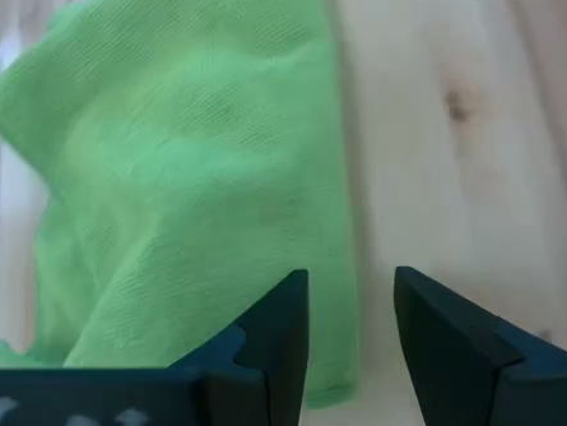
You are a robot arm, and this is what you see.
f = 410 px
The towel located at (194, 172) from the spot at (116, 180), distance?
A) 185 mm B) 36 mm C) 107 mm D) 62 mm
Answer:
B)
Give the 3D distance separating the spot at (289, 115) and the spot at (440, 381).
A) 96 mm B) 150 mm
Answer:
A)
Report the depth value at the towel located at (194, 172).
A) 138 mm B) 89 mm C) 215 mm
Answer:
A)
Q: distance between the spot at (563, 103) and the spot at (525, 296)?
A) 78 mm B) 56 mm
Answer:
B)
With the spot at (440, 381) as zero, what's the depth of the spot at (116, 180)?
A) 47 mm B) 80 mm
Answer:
B)
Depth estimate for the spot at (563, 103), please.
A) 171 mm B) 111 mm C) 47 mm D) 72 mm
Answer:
B)
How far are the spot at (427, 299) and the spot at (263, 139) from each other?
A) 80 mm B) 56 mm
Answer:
A)
